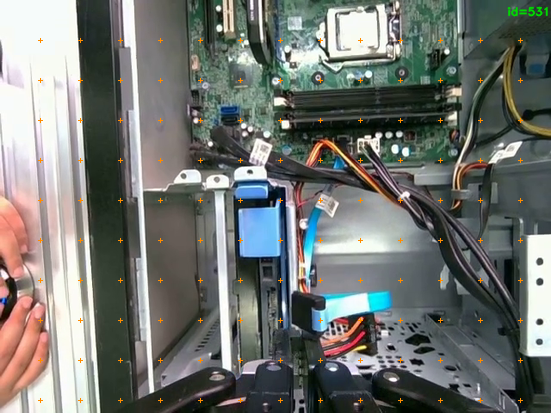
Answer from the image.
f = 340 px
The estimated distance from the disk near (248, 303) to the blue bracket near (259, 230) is 4.2cm.
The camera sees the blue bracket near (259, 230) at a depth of 18.2cm.
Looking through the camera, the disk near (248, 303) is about 18.9cm away.
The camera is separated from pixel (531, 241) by 16.4cm.
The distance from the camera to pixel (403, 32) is 30.4cm.
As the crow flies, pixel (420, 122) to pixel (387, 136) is 3.3cm.
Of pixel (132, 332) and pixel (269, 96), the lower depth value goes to pixel (132, 332).
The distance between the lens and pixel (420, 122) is 30.2cm.
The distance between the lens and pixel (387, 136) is 30.0cm.
